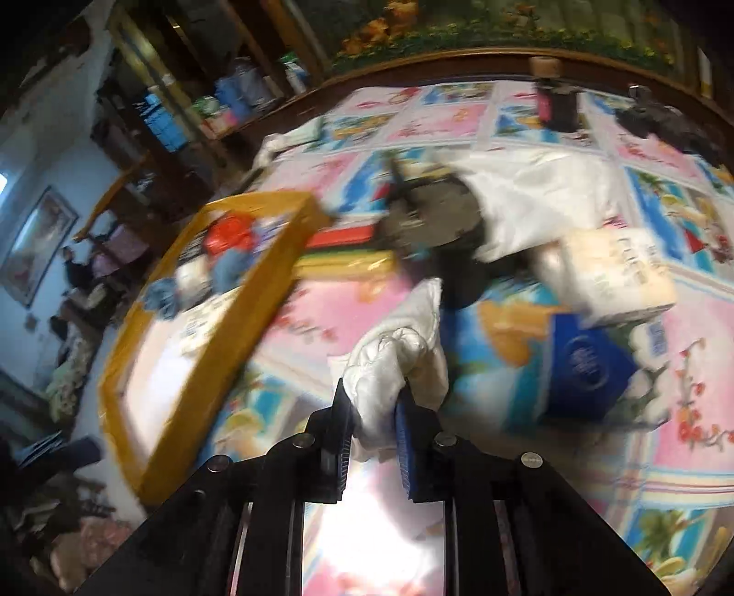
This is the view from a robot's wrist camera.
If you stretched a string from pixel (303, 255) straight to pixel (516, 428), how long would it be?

roughly 7.4 inches

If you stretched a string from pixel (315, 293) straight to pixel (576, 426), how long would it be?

roughly 7.6 inches

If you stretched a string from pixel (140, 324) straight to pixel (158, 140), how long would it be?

roughly 142.0 inches

